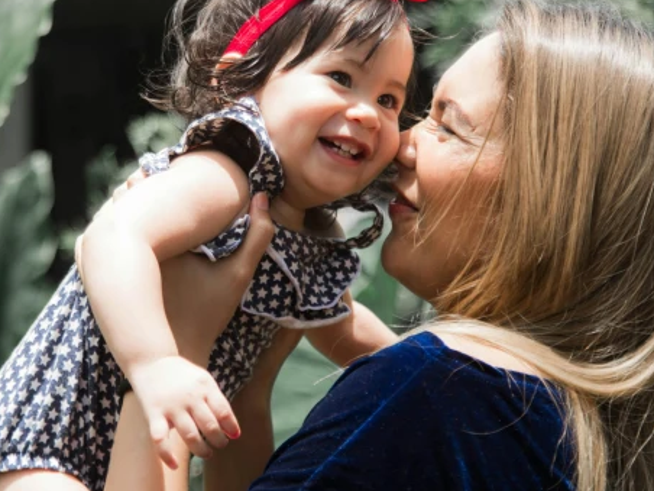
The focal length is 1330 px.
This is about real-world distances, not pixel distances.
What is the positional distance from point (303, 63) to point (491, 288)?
291mm

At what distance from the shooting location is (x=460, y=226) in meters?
1.19

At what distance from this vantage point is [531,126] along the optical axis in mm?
1137

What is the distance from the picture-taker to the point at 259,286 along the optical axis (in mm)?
1265

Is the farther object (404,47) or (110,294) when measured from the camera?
(404,47)

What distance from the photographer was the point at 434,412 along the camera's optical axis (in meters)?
1.04

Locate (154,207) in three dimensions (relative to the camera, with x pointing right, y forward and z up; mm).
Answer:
(-147, 1128, 32)

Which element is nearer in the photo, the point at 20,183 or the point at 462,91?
the point at 462,91

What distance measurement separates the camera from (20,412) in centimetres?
121

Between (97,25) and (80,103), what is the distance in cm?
75

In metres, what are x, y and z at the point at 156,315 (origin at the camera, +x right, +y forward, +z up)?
(-0.13, 1.05, -0.05)

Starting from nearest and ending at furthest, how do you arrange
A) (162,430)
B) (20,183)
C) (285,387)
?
(162,430)
(285,387)
(20,183)

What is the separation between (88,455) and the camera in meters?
1.22

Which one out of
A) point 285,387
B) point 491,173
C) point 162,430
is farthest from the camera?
point 285,387

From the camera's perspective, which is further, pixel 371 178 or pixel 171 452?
pixel 371 178

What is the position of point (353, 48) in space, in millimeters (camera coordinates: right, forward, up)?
(25, 1260, 186)

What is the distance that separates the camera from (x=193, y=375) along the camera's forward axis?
1.01 m

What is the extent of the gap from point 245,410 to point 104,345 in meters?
0.21

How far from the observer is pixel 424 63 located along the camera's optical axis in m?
2.82

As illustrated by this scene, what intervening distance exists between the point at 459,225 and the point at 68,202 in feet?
16.7

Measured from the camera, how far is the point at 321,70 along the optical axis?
1.26 metres

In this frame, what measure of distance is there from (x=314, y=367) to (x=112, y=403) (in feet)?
2.32

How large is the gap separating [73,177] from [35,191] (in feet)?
12.3
